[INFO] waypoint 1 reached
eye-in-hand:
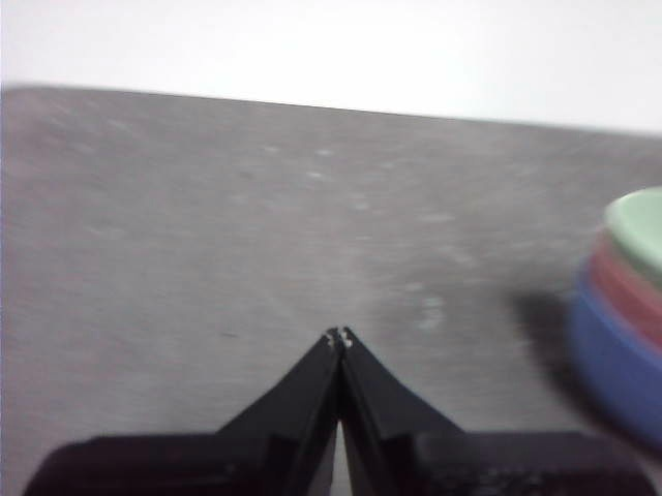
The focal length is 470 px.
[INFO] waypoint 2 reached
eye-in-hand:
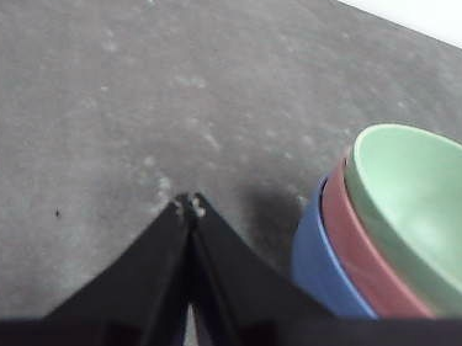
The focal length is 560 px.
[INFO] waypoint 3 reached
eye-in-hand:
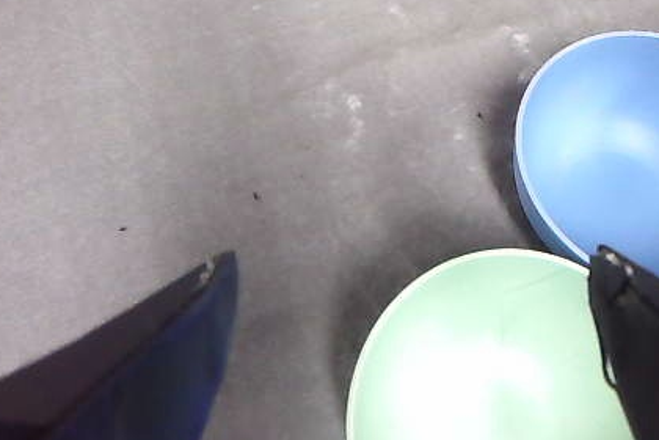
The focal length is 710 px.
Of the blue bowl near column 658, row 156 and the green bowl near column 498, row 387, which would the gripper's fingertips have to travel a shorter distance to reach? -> The green bowl
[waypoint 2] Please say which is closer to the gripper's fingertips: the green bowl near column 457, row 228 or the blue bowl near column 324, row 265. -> The blue bowl
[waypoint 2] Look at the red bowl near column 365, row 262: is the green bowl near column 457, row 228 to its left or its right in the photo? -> Right
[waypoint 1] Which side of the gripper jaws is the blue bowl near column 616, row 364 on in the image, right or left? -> Right
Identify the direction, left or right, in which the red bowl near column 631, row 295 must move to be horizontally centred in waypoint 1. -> Left
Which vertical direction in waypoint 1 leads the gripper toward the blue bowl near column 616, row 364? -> Down
